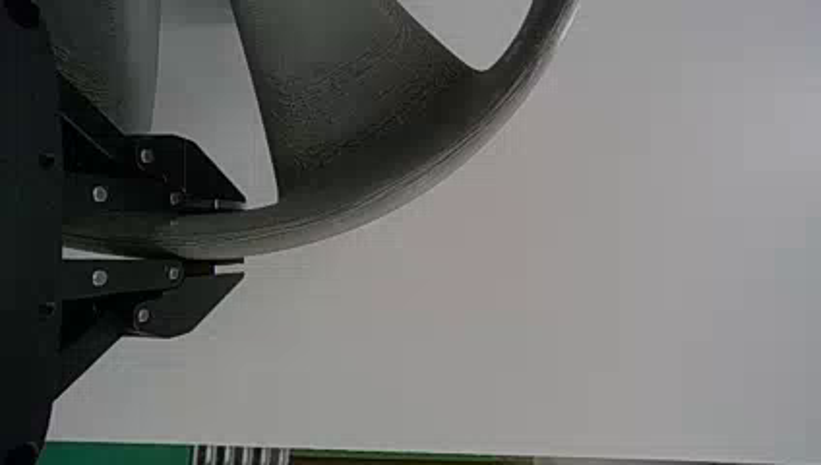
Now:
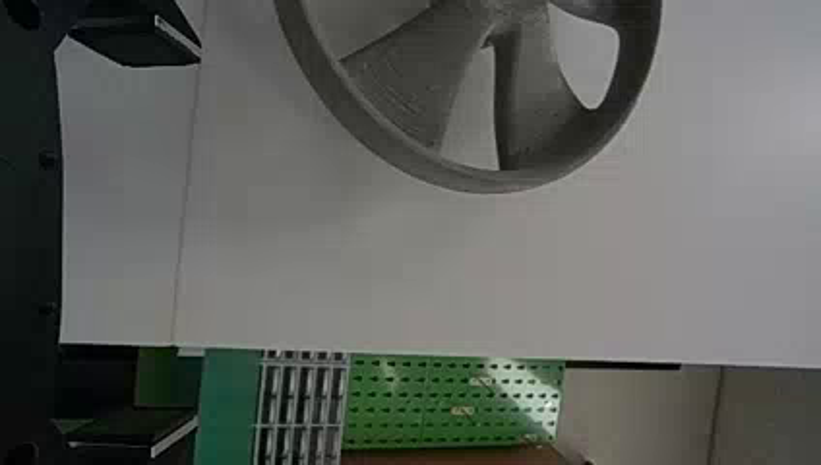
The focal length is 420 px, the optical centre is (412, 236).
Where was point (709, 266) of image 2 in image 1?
[661, 329]
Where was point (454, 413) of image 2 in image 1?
hidden
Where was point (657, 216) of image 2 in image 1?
[583, 258]
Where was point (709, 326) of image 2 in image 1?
[656, 410]
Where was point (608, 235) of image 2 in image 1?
[505, 284]
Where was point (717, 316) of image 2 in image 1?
[668, 398]
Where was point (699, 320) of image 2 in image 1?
[641, 403]
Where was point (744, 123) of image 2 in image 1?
[728, 126]
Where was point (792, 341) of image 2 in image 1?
[780, 432]
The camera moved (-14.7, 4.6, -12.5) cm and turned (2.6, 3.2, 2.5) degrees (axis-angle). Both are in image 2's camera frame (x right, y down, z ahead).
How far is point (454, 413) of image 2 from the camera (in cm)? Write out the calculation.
In image 1: hidden, so can't triangulate
Depth ~ 132.7 cm
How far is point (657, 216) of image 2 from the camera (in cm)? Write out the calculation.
In image 1: (583, 258)
Lens distortion: small
With the camera's turn undone = (583, 258) rotated by (-2.6, -3.2, -2.5) degrees = (558, 270)
Parallax in x = 558 - 657 = -99 px
Pixels from centre = 558 - 412 = 146 px
Depth = (focal length * move right - pixels from centre * move ahead) / parallax = (420 * (-14.7) - 146 * (-12.5)) / (-99) = (-6174 - (-1825)) / (-99) = -4349 / (-99) = 43.9 cm
